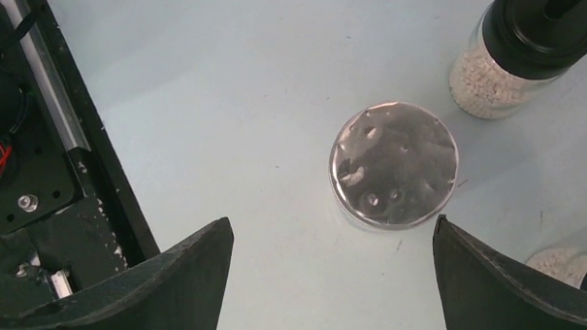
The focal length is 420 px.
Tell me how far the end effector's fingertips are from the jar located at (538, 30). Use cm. 17.4 cm
